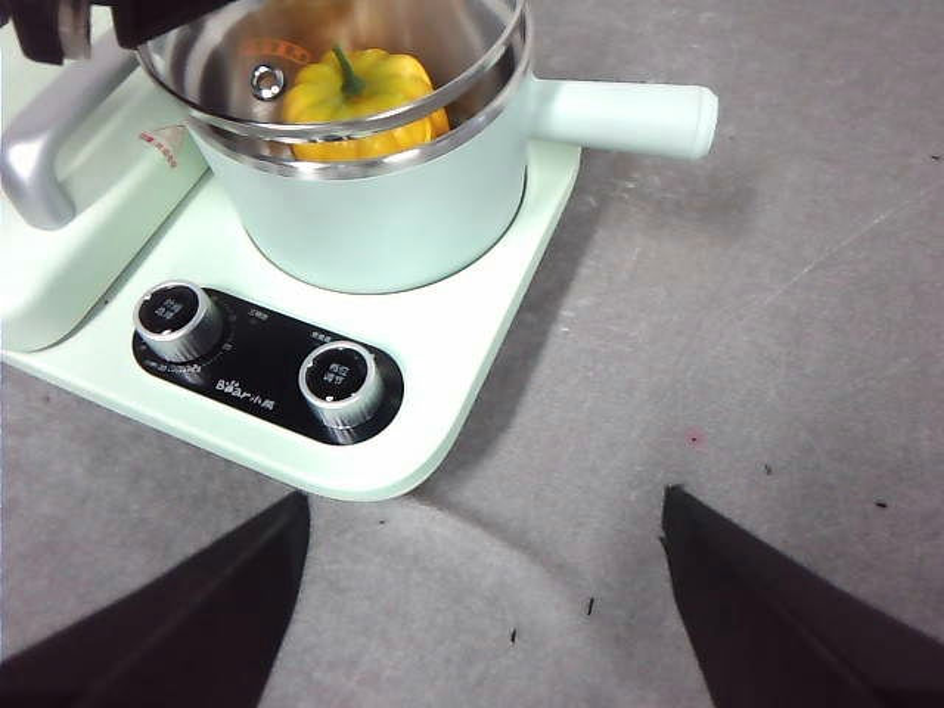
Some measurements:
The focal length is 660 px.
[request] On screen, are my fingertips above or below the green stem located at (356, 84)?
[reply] below
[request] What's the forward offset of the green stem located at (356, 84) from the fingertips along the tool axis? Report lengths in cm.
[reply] 23.8 centimeters
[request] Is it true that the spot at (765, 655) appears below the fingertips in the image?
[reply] yes
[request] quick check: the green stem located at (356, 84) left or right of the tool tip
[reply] left
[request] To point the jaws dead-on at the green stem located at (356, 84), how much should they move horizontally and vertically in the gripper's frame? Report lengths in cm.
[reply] left by 6.1 centimeters / up by 7.6 centimeters
